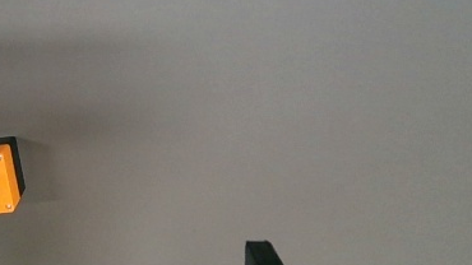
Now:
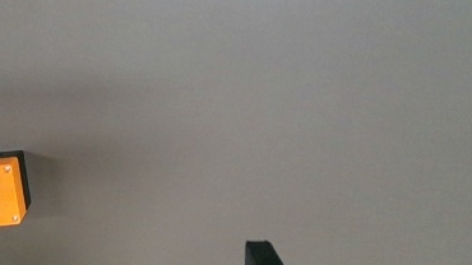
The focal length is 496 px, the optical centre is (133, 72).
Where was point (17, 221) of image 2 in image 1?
[10, 208]
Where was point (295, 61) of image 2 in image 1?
[293, 42]
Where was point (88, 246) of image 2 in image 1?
[84, 230]
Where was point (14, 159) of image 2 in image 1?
[6, 147]
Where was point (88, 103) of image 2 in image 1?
[80, 88]
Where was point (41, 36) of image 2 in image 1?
[30, 19]
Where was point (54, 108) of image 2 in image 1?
[45, 94]
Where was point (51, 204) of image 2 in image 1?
[45, 190]
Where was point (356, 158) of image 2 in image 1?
[355, 139]
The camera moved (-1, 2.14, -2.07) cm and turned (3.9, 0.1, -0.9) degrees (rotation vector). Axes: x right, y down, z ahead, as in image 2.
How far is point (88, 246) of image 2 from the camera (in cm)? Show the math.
Match in image 1: (84, 230)
Lens distortion: small
Without the rotation = (84, 230) rotated by (-3.9, -0.1, 0.9) degrees = (79, 267)
Parallax in y = 267 - 246 = 21 px
Pixels from centre = 267 - 72 = 195 px
Depth = (focal length × move down - pixels from centre × move ahead) / parallax = (496 × 2.14 - 195 × (-2.07)) / 21 = (1061.44 - (-403.65)) / 21 = 1465.09 / 21 = 69.8 cm
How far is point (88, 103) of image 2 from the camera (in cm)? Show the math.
Match in image 1: (80, 88)
Lens distortion: small
Without the rotation = (80, 88) rotated by (-3.9, -0.1, 0.9) degrees = (78, 121)
Parallax in y = 121 - 103 = 18 px
Pixels from centre = 121 - 72 = 49 px
Depth = (focal length × move down - pixels from centre × move ahead) / parallax = (496 × 2.14 - 49 × (-2.07)) / 18 = (1061.44 - (-101.43)) / 18 = 1162.87 / 18 = 64.6 cm
